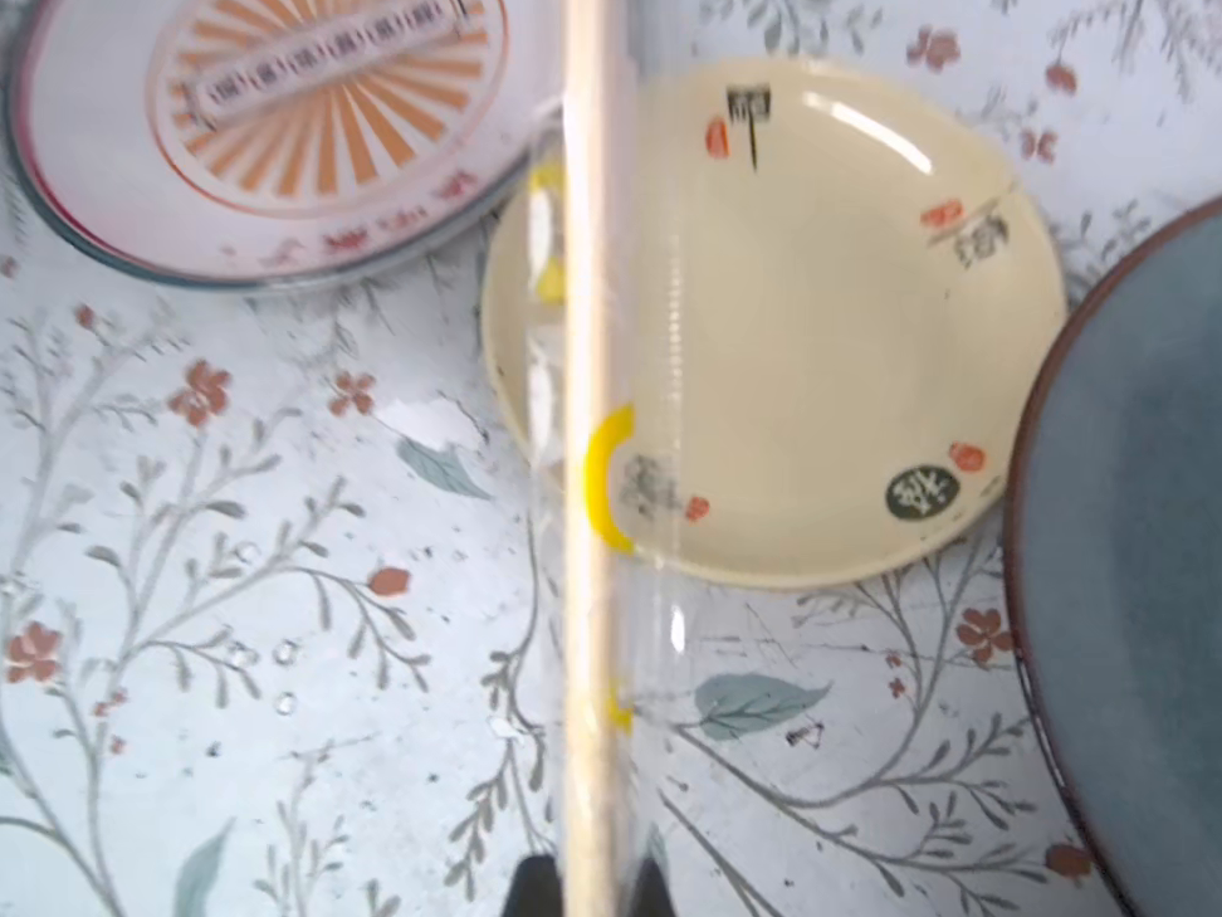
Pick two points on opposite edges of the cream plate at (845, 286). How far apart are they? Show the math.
Real size ≈ 14.5 cm
Edges: (822, 585), (860, 73)
Apparent size = √((860 − 822)² + (585 − 73)²) = 513 px
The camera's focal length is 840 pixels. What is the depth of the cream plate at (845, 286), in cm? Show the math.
Distance from the camera = focal length × real size / apparent size = 840 × 14.5 / 513 = 23.7 cm
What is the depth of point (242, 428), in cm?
24.5
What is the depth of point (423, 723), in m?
0.209
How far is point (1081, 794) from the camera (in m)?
0.167
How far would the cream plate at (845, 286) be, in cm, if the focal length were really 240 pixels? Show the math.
Distance from the camera = focal length × real size / apparent size = 240 × 14.5 / 513 = 6.8 cm
